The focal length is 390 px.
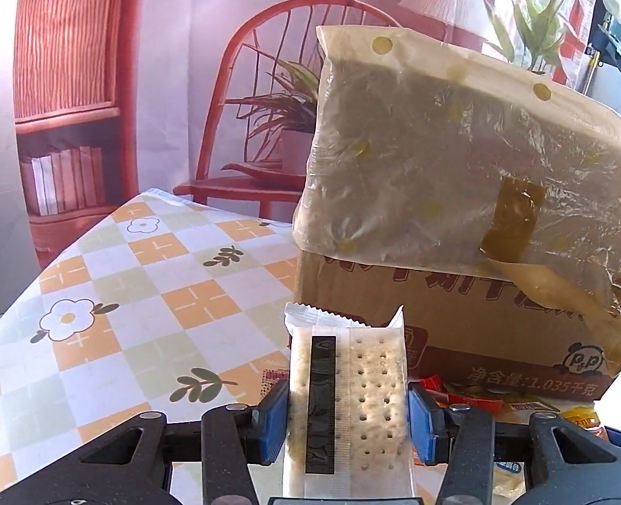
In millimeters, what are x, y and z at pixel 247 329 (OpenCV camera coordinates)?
(-52, 62, 314)

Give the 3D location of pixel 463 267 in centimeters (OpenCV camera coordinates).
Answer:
(9.2, 0.8, 22.6)

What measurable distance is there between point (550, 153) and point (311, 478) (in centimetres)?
19.9

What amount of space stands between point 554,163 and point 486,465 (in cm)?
18.4

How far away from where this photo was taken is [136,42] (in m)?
0.48

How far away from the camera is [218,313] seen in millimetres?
327

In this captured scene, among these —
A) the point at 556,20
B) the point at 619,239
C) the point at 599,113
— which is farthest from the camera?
the point at 556,20

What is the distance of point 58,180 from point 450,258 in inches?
23.34

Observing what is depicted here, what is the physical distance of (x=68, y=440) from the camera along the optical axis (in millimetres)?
198

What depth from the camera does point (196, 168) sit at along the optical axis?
2.107ft

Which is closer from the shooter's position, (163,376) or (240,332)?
(163,376)

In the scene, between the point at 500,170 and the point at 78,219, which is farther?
the point at 78,219

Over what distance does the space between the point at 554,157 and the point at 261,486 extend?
24.6cm

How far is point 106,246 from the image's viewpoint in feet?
1.30

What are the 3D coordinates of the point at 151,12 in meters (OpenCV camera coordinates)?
(-0.238, -0.357, 0.465)

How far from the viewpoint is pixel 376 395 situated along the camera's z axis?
13.0 cm

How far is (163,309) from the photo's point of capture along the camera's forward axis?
1.055ft

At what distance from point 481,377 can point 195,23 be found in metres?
0.59

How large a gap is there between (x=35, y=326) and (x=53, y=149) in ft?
1.17

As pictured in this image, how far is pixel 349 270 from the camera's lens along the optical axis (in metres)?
0.25

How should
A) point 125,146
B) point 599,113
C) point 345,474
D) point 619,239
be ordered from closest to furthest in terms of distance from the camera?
point 345,474 < point 599,113 < point 619,239 < point 125,146

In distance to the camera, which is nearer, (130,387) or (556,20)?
(130,387)

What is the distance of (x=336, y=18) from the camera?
0.57 metres
